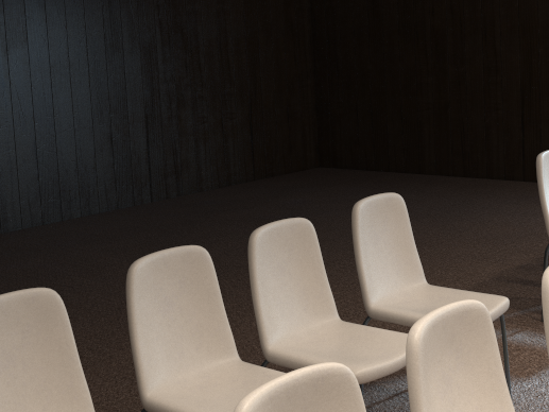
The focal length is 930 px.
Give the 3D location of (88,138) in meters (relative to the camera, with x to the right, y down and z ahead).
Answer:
(-1.79, -0.66, 8.99)

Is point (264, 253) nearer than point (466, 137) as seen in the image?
Yes

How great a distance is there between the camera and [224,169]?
10.3 metres

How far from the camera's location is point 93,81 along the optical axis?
8.97 meters

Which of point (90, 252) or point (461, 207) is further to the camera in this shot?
point (461, 207)

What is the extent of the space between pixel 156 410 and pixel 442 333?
107 centimetres

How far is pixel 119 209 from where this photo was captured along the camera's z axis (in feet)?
30.5

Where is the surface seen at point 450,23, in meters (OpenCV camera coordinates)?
(1.89, -1.95, 9.83)

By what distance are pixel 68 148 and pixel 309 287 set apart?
5.64m

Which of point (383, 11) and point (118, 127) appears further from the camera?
point (383, 11)

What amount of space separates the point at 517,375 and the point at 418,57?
637 cm

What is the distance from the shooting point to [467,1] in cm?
964

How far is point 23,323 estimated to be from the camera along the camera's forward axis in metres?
2.77

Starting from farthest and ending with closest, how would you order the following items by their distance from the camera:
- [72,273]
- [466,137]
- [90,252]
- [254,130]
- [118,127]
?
[254,130]
[466,137]
[118,127]
[90,252]
[72,273]

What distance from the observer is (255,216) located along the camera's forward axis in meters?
8.54

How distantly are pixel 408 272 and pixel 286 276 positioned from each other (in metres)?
0.75

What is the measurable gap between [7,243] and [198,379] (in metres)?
5.16

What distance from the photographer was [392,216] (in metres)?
4.09

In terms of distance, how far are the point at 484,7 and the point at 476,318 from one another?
7655mm

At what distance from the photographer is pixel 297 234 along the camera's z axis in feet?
11.9

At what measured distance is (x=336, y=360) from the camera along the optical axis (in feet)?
10.7

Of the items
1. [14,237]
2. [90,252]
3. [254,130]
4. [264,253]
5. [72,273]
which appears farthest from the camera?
[254,130]

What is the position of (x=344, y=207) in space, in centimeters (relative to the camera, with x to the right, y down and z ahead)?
(65, 1, 870)
